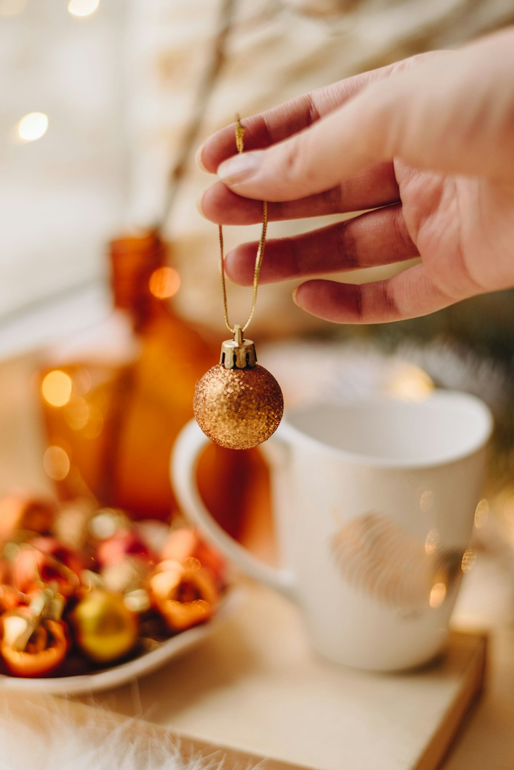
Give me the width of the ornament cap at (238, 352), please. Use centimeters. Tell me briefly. 1.1 centimetres wide.
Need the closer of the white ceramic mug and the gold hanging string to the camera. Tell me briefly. the gold hanging string
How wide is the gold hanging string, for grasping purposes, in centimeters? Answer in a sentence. That'd be about 1.4 centimetres.
